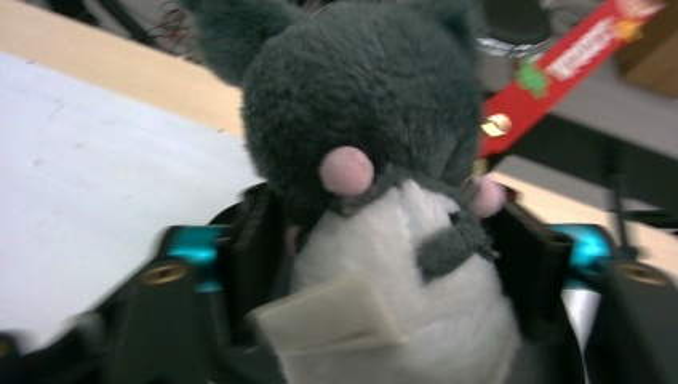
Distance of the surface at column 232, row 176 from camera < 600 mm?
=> yes
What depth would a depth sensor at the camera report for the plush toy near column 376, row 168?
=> Depth: 72 mm.
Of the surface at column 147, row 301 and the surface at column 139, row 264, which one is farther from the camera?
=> The surface at column 139, row 264 is the more distant one.
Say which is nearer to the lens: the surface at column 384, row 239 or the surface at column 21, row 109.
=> The surface at column 384, row 239 is nearer.
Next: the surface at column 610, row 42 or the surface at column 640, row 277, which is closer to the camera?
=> It looks like the surface at column 640, row 277 is nearer.
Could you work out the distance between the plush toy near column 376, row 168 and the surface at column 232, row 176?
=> Somewhere around 258 mm.
